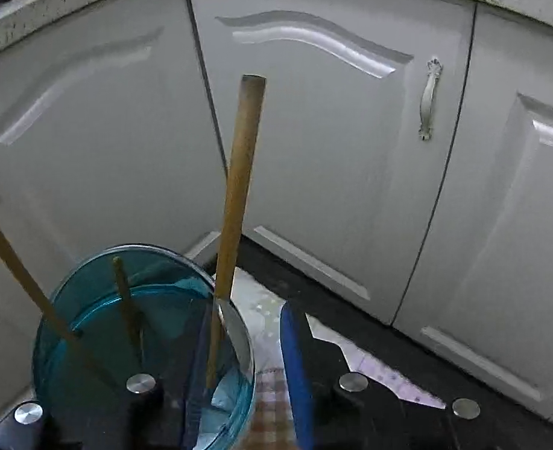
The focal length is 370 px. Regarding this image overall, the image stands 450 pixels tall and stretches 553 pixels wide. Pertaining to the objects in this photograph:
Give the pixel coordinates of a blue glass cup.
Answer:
(91, 333)

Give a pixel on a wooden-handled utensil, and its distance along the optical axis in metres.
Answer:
(236, 212), 0.151 metres

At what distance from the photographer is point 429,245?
0.55 meters

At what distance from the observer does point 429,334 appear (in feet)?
2.25

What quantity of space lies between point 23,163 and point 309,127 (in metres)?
0.44

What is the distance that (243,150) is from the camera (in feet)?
0.46

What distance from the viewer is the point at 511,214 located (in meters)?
0.41

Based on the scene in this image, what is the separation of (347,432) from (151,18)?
60.7 centimetres

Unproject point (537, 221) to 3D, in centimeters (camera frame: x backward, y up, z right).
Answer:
(-38.5, 0.3, 33.1)

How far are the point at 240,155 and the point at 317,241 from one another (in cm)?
63.5

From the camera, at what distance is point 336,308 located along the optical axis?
2.787 feet

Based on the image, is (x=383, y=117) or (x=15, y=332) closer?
(x=383, y=117)

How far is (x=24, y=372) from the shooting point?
581 mm

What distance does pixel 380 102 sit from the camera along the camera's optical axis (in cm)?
44.9

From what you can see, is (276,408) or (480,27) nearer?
(276,408)

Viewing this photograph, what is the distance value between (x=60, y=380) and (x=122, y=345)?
0.05 meters

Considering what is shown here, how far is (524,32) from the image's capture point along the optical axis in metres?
0.27

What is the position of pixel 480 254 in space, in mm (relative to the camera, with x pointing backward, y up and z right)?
(-488, -44, 301)

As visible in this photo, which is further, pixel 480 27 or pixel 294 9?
pixel 294 9
